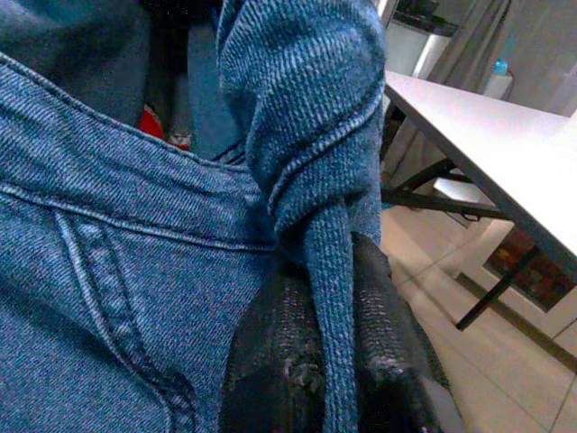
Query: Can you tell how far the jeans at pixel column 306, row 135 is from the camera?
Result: 69 millimetres.
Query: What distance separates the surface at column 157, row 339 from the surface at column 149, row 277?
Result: 16 millimetres.
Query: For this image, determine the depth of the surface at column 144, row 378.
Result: 90 millimetres.
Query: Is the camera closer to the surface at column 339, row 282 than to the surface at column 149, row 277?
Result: Yes.
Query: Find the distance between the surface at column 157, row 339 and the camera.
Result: 90 millimetres.
